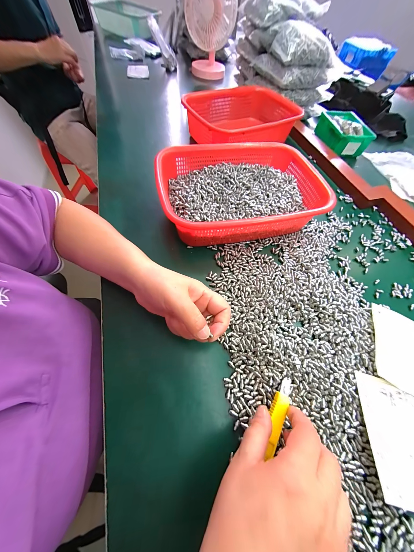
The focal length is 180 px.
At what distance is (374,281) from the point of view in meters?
0.304

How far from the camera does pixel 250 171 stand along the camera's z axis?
36.5cm

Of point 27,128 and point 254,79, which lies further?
point 27,128

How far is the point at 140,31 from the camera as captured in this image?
729 mm

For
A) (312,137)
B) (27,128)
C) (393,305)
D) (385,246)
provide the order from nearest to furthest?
1. (393,305)
2. (385,246)
3. (312,137)
4. (27,128)

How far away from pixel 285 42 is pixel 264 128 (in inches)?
11.12

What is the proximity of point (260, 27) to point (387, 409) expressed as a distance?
3.025ft

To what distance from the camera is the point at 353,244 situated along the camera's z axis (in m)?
0.344

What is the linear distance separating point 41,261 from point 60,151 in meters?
0.891

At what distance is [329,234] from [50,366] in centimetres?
47.6

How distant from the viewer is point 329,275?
0.973ft

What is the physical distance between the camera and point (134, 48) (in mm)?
715

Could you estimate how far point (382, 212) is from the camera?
1.282 feet

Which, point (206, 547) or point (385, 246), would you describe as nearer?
point (206, 547)

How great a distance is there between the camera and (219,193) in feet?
1.088

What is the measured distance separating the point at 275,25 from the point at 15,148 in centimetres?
135.4

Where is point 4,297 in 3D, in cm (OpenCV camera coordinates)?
(-19.8, 2.1, 17.2)

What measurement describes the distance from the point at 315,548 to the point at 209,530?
0.215ft

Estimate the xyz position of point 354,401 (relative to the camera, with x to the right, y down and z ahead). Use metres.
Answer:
(0.174, 0.148, 0.208)

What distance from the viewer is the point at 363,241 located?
0.345m

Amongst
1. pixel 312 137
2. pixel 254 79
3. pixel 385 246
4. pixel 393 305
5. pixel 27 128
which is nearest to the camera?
pixel 393 305

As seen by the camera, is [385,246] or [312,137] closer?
[385,246]

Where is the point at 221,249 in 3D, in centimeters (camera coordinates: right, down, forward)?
(2.5, -4.7, 31.0)
